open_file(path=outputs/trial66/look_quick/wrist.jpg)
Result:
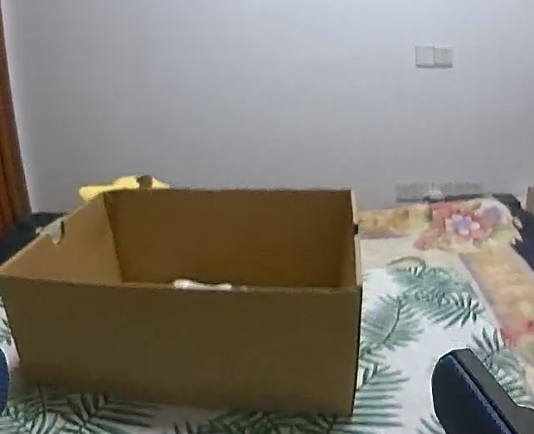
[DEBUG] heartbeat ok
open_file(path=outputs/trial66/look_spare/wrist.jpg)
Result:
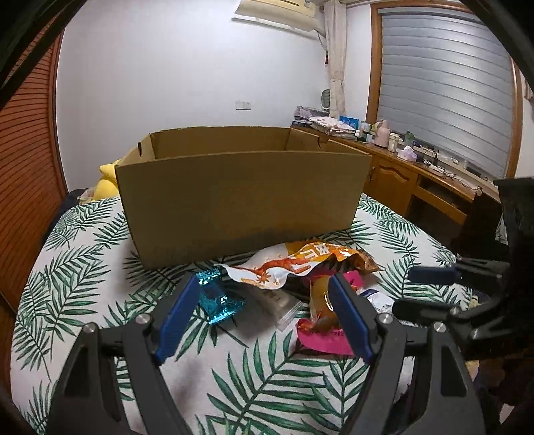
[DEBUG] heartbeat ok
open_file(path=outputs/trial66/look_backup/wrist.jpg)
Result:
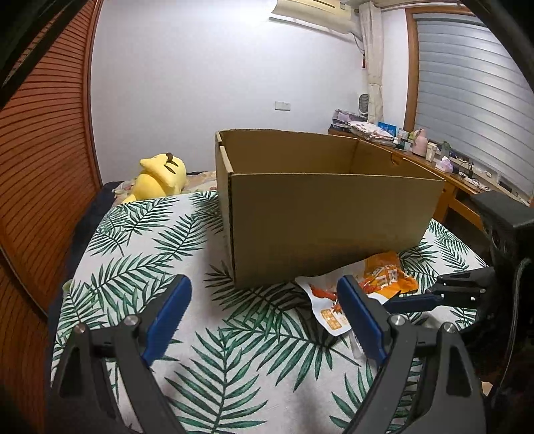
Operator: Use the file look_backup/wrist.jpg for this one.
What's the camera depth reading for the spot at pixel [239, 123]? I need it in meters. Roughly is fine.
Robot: 1.8 m
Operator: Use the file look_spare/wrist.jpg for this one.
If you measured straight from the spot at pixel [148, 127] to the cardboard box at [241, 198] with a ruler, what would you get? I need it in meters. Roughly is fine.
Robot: 1.9 m
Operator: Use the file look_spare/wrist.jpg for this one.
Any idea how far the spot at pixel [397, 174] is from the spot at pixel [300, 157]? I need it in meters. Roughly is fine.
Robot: 1.4 m
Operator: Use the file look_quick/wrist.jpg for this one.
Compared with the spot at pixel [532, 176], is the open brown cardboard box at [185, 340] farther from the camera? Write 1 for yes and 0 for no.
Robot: 0
